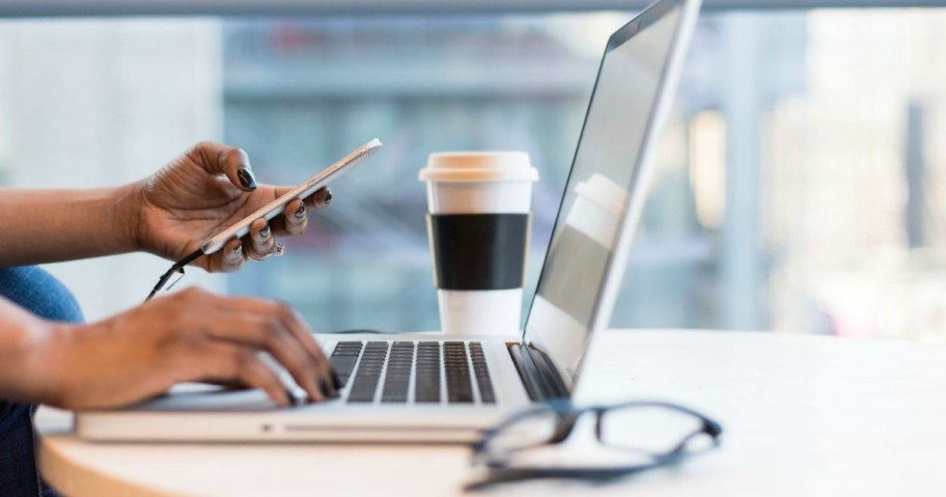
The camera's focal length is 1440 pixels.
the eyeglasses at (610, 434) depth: 29.5in
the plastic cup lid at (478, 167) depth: 43.4in
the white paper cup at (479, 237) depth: 43.5in
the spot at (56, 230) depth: 43.8in
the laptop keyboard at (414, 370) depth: 32.3in
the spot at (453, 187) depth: 43.4in
